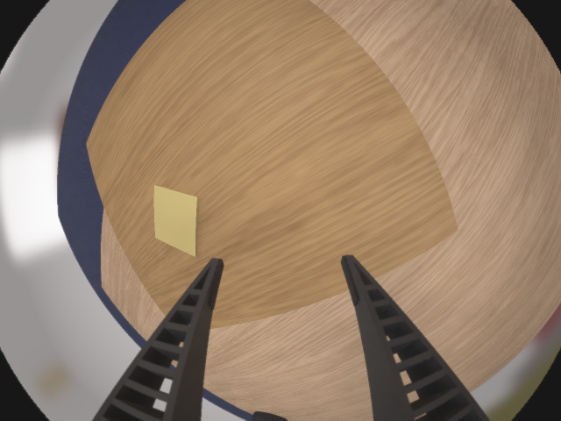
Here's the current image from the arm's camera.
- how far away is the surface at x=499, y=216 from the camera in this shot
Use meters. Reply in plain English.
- Looks like 0.102 meters.
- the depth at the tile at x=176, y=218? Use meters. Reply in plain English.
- I'd estimate 0.182 meters.
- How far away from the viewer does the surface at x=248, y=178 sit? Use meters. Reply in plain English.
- The surface at x=248, y=178 sits about 0.156 meters away.
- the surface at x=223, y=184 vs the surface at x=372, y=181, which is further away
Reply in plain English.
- The surface at x=223, y=184, I'd say.
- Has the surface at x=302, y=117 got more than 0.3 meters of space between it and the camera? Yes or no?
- no
